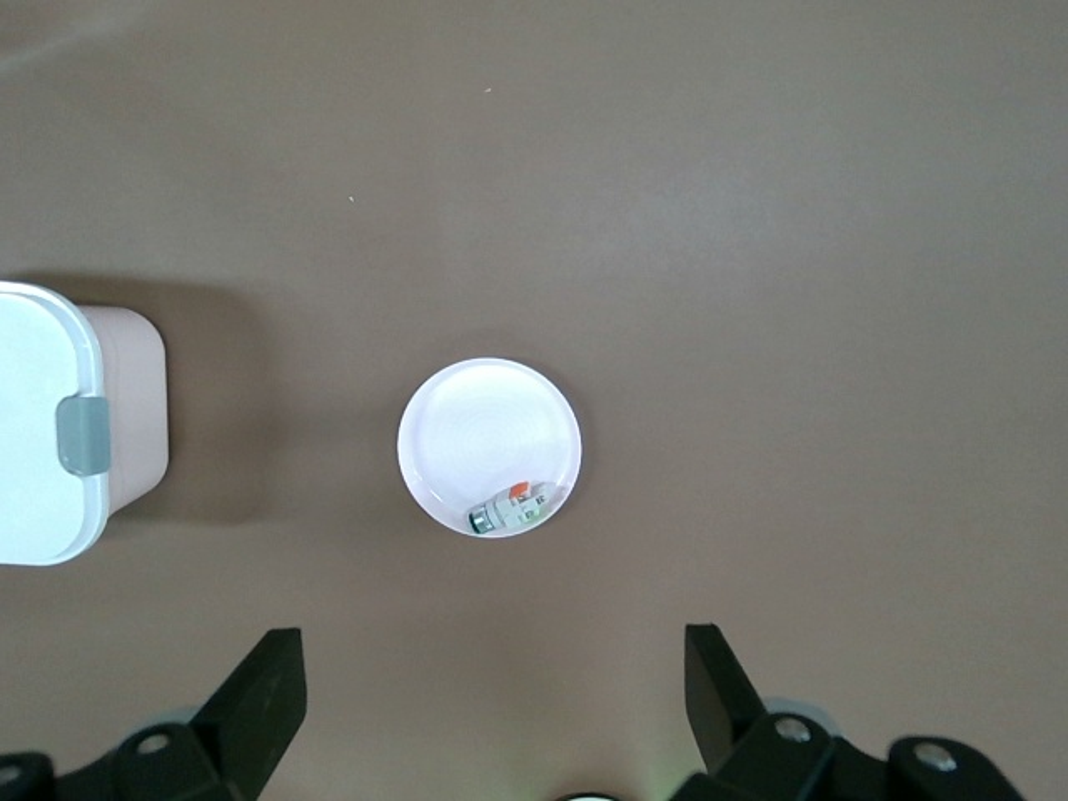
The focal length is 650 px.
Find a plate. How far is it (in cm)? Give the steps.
Pixel: (488, 426)
Edge pixels: (400, 457), (579, 438)
Span in the image = sqrt((579 - 400)^2 + (457 - 438)^2) = 180 px
True span ≈ 18.1 cm
Depth = focal length * true span / span in the image = 650 * 18.1 / 180 = 65.4 cm
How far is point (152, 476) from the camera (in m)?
0.65
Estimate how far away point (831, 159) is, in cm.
60.0
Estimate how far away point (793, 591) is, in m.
0.67
